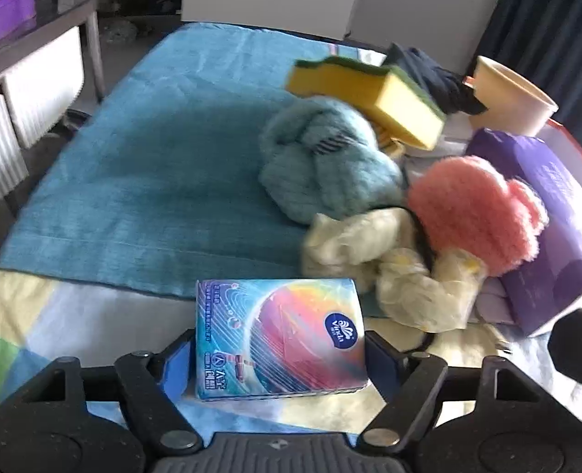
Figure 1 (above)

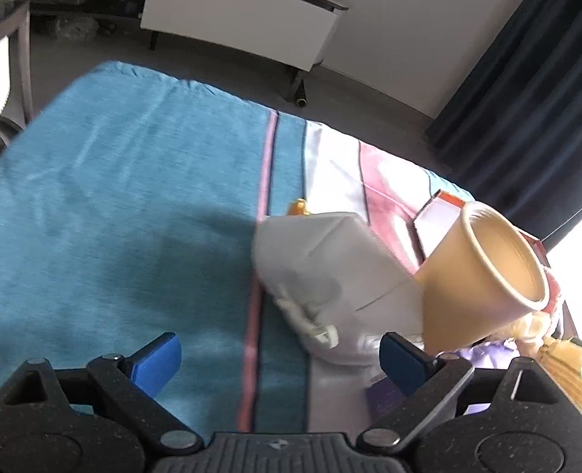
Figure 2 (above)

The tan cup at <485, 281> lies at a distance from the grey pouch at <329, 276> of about 9.2 cm.
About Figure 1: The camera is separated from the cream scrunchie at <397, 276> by 15.9 cm.
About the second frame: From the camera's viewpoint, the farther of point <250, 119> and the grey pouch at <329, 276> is point <250, 119>.
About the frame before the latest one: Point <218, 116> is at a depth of 27.9 cm.
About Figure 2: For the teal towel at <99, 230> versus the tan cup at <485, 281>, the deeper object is the teal towel.
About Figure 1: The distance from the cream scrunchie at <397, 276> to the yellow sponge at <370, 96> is 9.9 cm.
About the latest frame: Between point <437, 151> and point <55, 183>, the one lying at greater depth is point <437, 151>.
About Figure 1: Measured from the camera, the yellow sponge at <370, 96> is 17.7 cm away.
